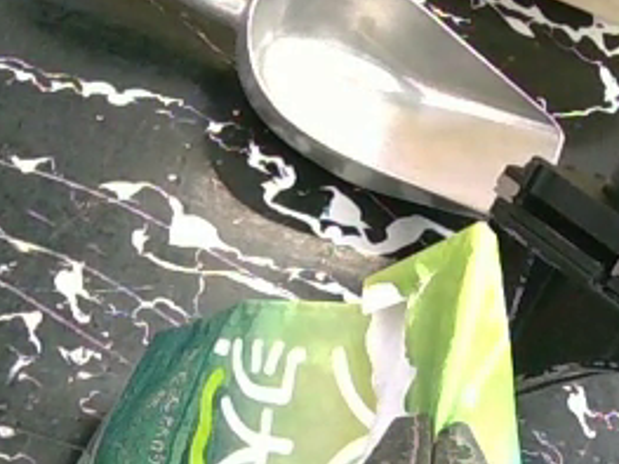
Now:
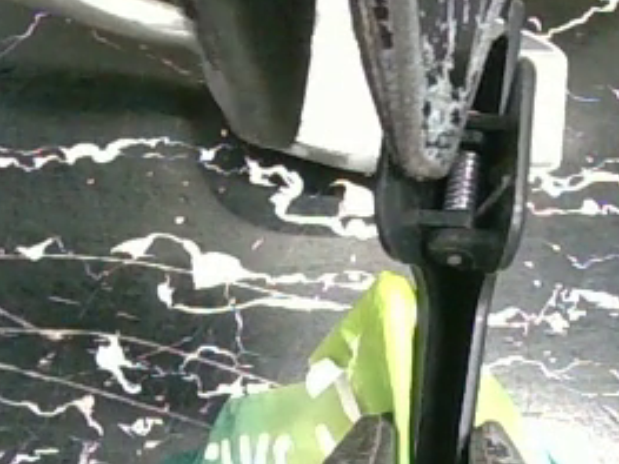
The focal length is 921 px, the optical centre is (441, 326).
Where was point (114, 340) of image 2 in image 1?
[77, 268]
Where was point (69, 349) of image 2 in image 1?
[32, 264]
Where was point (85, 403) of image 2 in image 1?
[32, 319]
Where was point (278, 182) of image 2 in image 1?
[273, 171]
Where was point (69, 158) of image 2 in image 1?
[85, 91]
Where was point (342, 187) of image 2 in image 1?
[331, 193]
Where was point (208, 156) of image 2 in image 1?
[215, 129]
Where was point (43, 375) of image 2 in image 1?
[0, 281]
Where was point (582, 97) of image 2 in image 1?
hidden
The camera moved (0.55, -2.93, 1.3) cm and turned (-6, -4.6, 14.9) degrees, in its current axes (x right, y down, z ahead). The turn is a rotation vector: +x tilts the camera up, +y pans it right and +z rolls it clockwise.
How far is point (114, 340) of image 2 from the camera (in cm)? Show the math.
Match in image 1: (77, 268)
Lens distortion: small
Without the rotation = (77, 268) rotated by (6, 4.6, -14.9) degrees = (142, 259)
Disparity in y = 259 - 340 = -81 px
Pixels from centre = 259 - 326 = -67 px
Depth = (focal length × move down - pixels from centre × move ahead) / disparity = (921 × (-2.93) - (-67) × 1.3) / (-81) = (-2698.53 - (-87.1)) / (-81) = -2611.43 / (-81) = 32.2 cm
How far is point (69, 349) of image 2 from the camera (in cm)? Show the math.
Match in image 1: (32, 264)
Lens distortion: small
Without the rotation = (32, 264) rotated by (6, 4.6, -14.9) degrees = (100, 267)
Disparity in y = 267 - 349 = -82 px
Pixels from centre = 267 - 326 = -59 px
Depth = (focal length × move down - pixels from centre × move ahead) / disparity = (921 × (-2.93) - (-59) × 1.3) / (-82) = (-2698.53 - (-76.7)) / (-82) = -2621.83 / (-82) = 32.0 cm
